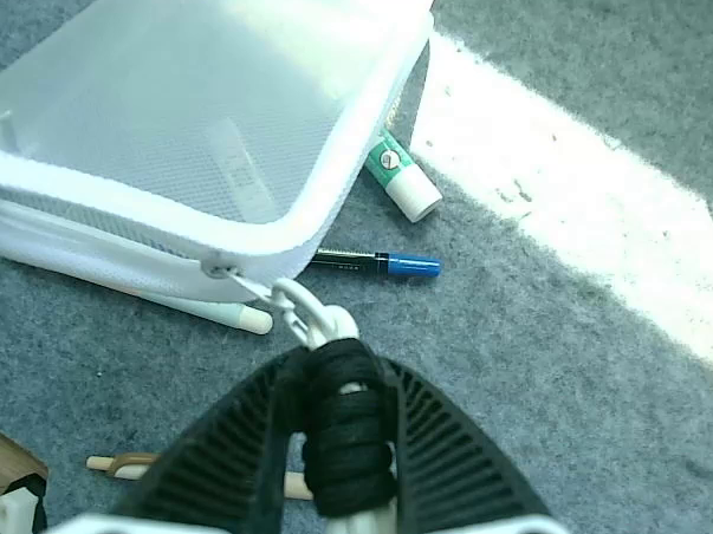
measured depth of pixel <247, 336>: 10.3 inches
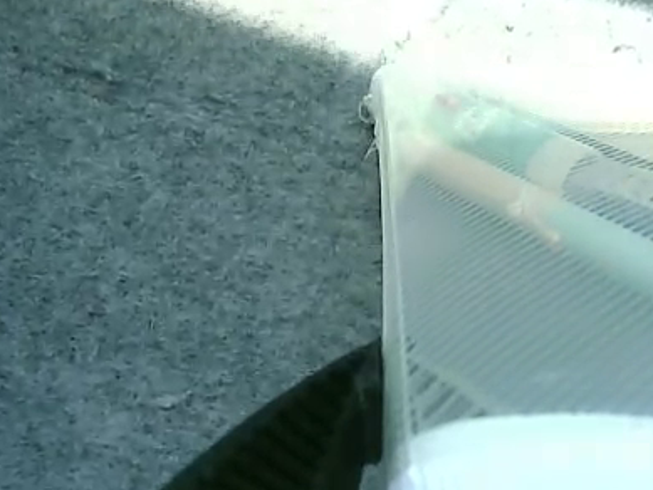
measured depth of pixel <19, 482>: 11.0 inches
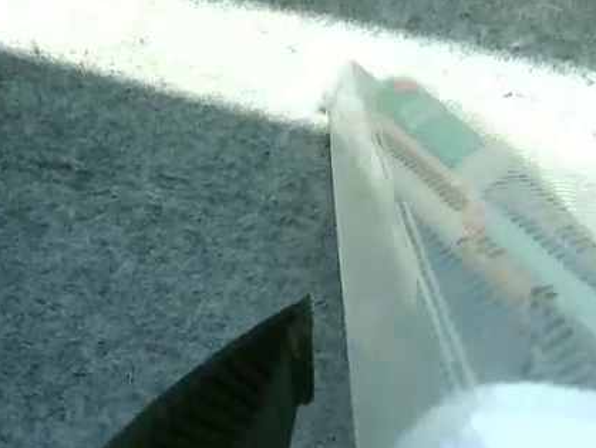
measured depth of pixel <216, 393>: 4.1 inches
